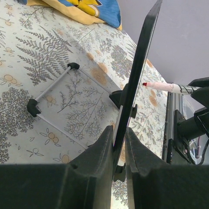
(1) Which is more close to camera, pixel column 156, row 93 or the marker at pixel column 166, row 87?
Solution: The marker at pixel column 166, row 87.
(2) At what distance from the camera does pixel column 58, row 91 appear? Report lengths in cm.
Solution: 31.0 centimeters.
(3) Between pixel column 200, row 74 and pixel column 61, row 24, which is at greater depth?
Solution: Pixel column 200, row 74.
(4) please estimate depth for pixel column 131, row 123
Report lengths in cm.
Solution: 41.0 centimeters.
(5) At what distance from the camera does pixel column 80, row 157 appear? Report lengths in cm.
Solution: 8.6 centimeters.
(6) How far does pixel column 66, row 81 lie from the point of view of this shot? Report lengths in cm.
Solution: 33.7 centimeters.
